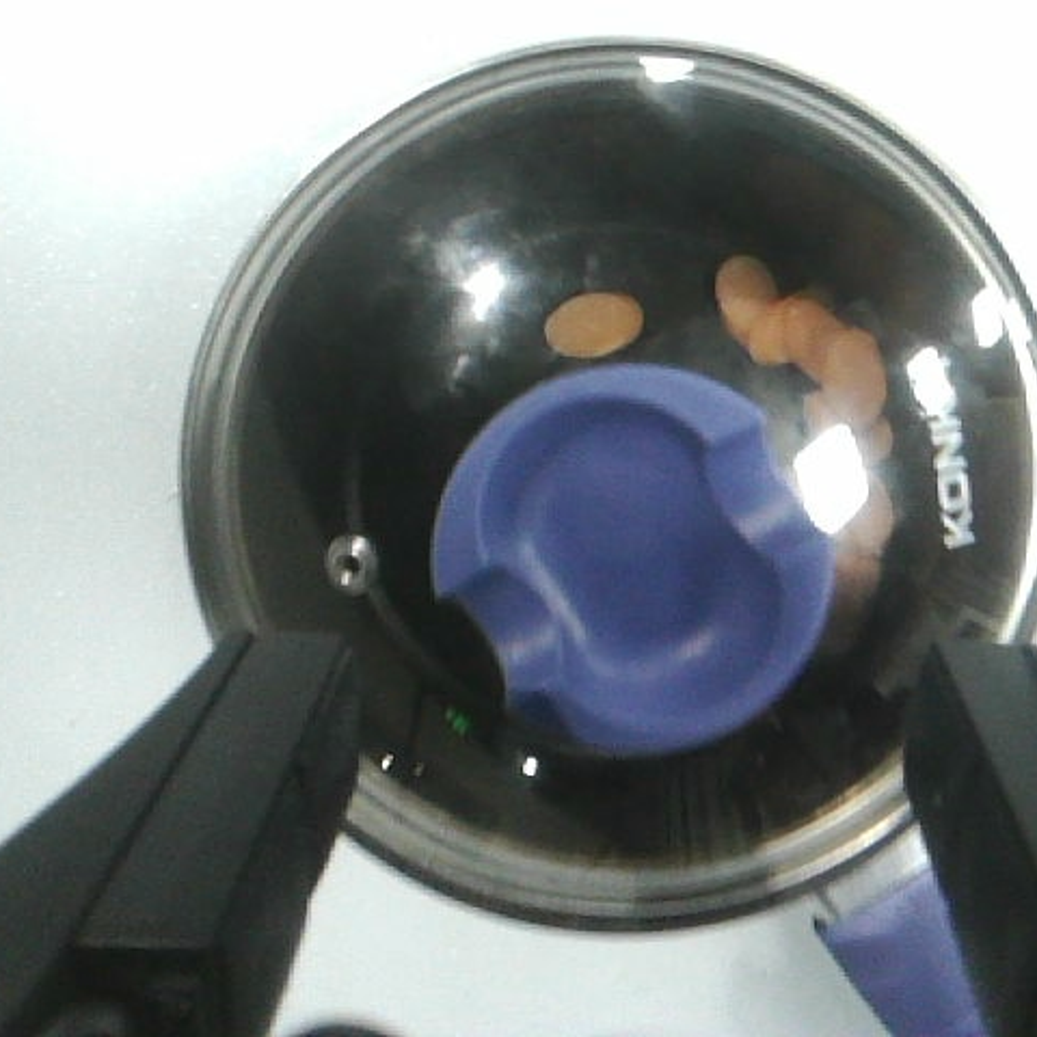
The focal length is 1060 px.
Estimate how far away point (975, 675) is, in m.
0.102
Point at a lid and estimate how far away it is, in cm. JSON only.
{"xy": [573, 210], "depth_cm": 27.4}
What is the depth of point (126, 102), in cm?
28.9
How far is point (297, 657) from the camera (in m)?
0.098
